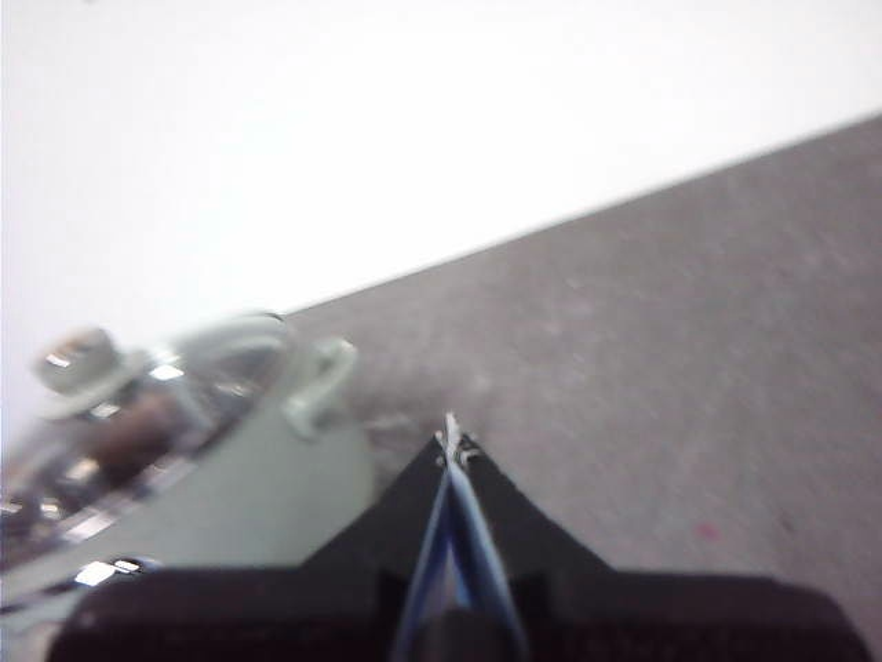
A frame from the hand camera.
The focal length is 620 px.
- What's the forward offset of the lid knob near (87, 362) from the fingertips along the tool axis?
- around 222 mm
- Side offset from my fingertips to the lid knob near (87, 362)?
- 215 mm left
